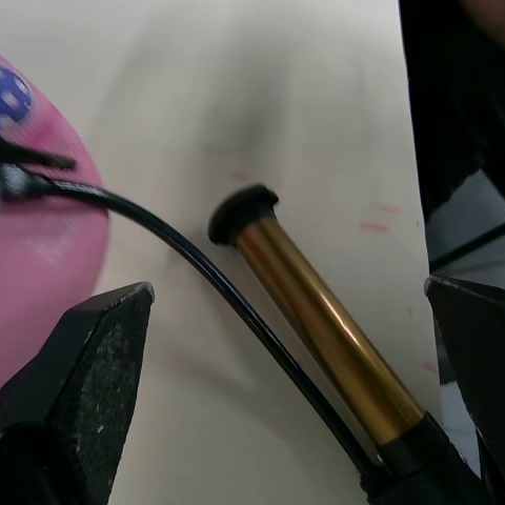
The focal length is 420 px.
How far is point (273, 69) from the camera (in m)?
0.371
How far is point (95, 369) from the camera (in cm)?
6.7
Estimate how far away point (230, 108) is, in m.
0.330
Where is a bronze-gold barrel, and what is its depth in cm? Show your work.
Position in the image: (245, 225)
Endpoints: (228, 199), (413, 426)
Size in the image = √((413 - 228)² + (426 - 199)²) = 293 px
Actual size ≈ 15.0 cm
Depth = focal length × actual size / size in the image = 420 × 15.0 / 293 = 21.5 cm
